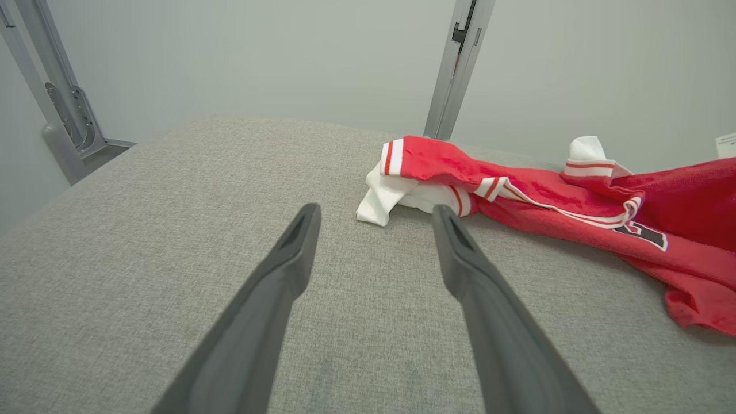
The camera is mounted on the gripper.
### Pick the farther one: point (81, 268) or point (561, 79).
point (561, 79)

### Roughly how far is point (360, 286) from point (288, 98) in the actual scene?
640 mm

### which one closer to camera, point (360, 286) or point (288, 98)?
point (360, 286)

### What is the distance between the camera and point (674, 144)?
673 mm

